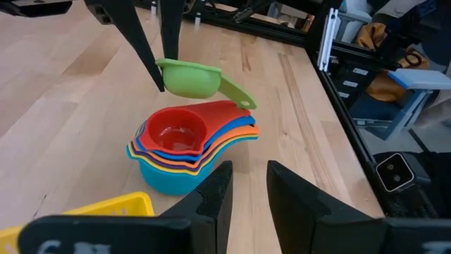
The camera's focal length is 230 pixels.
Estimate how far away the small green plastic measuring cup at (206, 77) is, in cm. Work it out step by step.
Real size ~ 2.7 cm
Edge pixels: (203, 98), (209, 66)
Apparent size = sqrt((209 - 203)**2 + (98 - 66)**2) = 33 px
Distance from the camera = focal length * real size / apparent size = 230 * 2.7 / 33 = 18.8 cm
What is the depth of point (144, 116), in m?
0.32
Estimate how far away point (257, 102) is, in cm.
40.2
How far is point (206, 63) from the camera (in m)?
0.45
